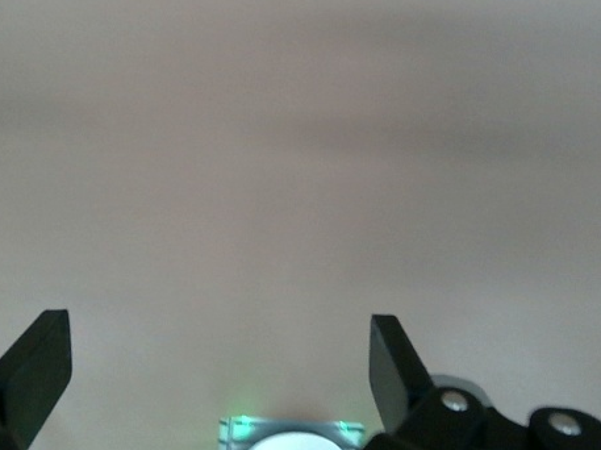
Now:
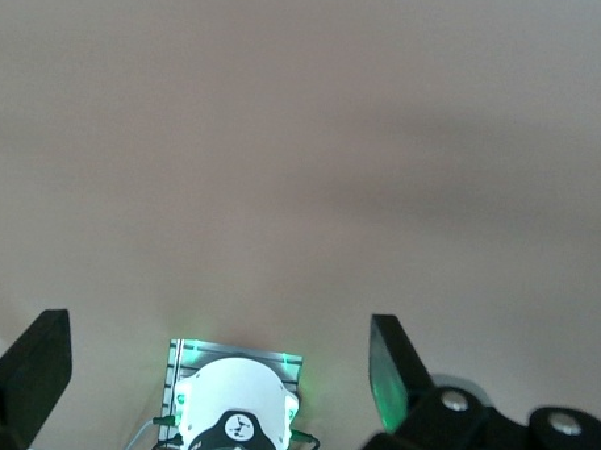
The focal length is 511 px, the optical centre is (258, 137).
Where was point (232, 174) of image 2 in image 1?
[279, 254]
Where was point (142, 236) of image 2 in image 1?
[183, 323]
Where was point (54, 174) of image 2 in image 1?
[79, 269]
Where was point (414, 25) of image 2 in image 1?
[485, 80]
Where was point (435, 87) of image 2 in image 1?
[510, 145]
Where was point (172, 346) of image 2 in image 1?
[222, 424]
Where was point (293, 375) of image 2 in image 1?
[354, 440]
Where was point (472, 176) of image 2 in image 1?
[552, 235]
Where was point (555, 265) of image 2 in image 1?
out of view
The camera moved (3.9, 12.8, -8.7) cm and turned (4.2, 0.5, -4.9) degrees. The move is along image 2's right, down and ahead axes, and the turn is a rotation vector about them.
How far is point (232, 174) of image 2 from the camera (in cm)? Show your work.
Same point in image 1: (279, 254)
Lens distortion: small
Without the rotation = (279, 254) rotated by (-4.2, -0.5, 4.9) degrees = (263, 295)
Parallax in y = 295 - 174 = 121 px
Pixels from centre = 295 - 137 = 158 px
Depth = (focal length × move down - pixels from centre × move ahead) / parallax = (511 × 12.8 - 158 × (-8.7)) / 121 = (6540.8 - (-1374.6)) / 121 = 7915.4 / 121 = 65.4 cm
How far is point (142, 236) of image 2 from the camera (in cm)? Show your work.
Same point in image 1: (183, 323)
Lens distortion: small
Without the rotation = (183, 323) rotated by (-4.2, -0.5, 4.9) degrees = (158, 359)
Parallax in y = 359 - 236 = 123 px
Pixels from centre = 359 - 137 = 222 px
Depth = (focal length × move down - pixels from centre × move ahead) / parallax = (511 × 12.8 - 222 × (-8.7)) / 123 = (6540.8 - (-1931.4)) / 123 = 8472.2 / 123 = 68.9 cm
